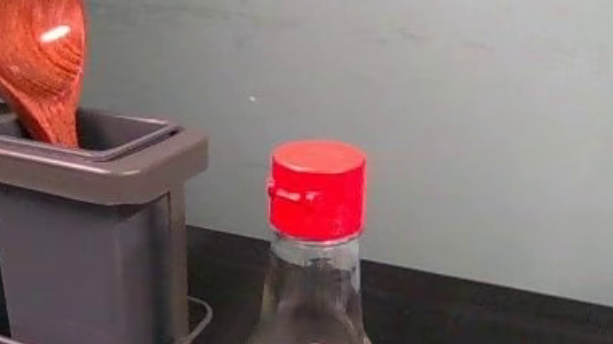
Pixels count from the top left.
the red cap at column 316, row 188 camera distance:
18.3 centimeters.
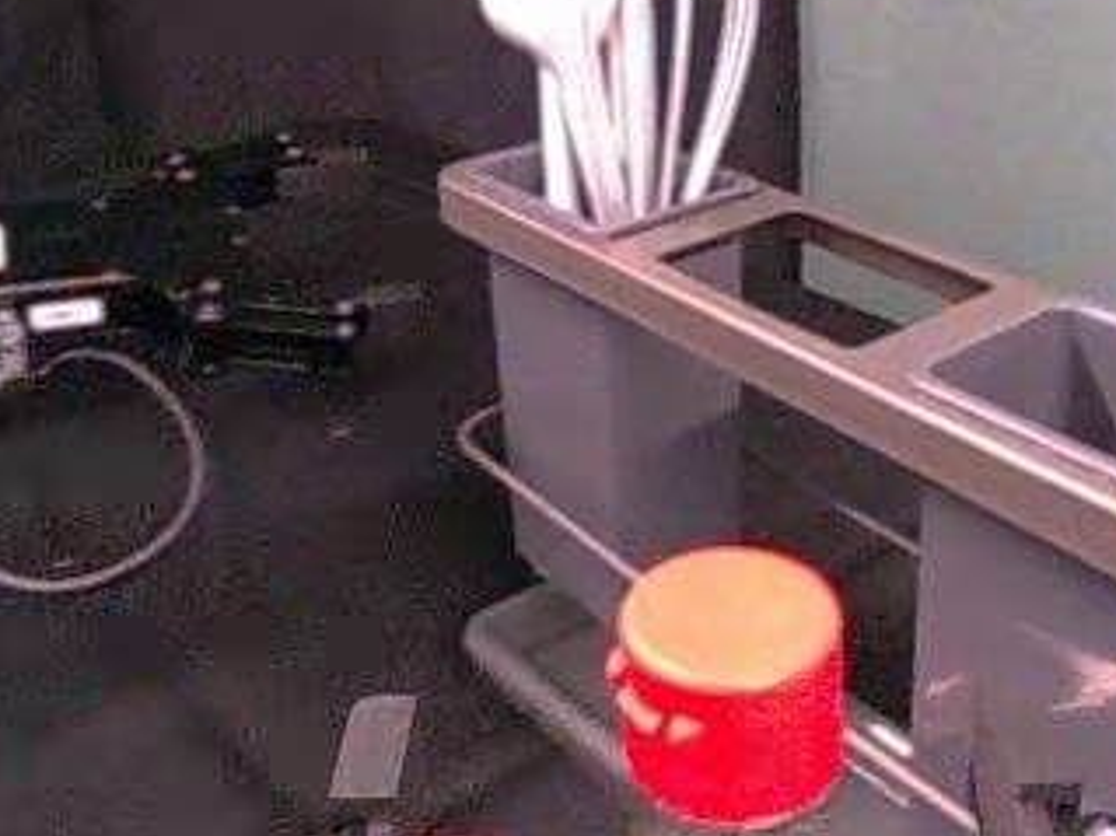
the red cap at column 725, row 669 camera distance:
17.0 centimeters.
